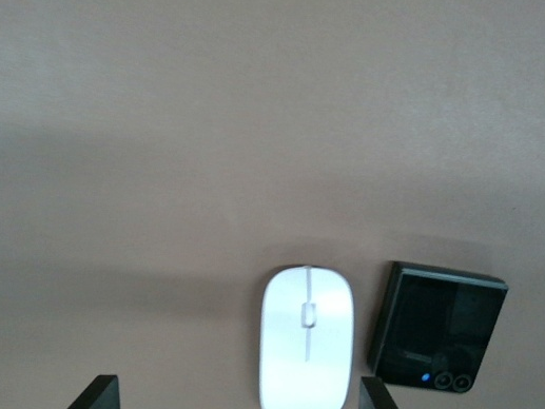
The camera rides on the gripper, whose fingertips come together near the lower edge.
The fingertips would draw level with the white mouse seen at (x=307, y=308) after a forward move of 87 mm.
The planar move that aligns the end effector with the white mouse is 36 mm to the right and 16 mm up.
